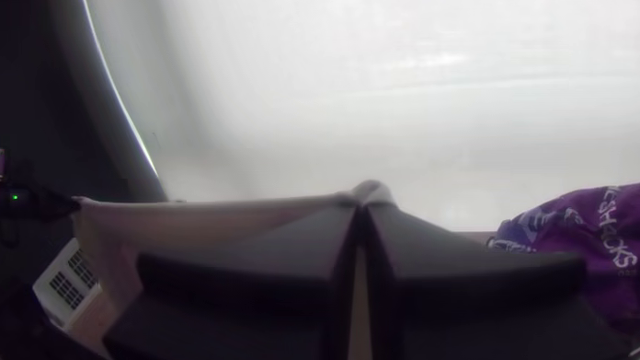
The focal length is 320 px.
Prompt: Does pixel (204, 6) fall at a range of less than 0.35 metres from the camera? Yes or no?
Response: No

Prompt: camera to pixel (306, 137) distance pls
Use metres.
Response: 0.721 metres

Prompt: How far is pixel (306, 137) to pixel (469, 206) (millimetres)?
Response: 399 millimetres

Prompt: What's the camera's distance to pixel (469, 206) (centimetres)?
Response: 64.1 centimetres

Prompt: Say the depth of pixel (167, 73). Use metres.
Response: 0.807 metres

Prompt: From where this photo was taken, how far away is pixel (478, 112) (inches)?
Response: 20.0 inches

